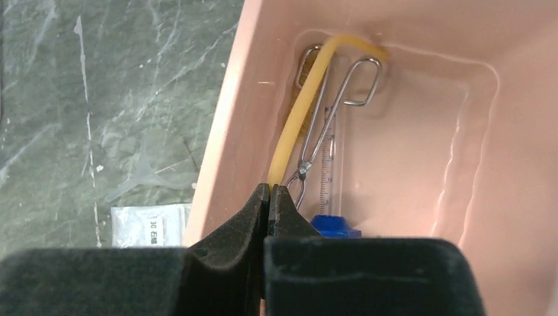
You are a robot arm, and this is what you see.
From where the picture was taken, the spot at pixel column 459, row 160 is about 30.5 centimeters away.
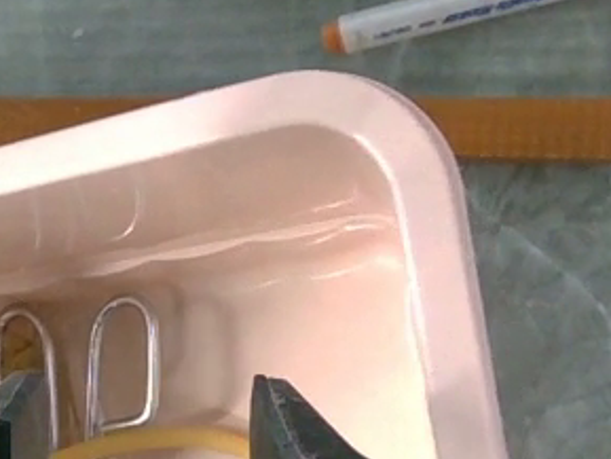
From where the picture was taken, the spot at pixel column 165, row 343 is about 34.0 centimeters away.
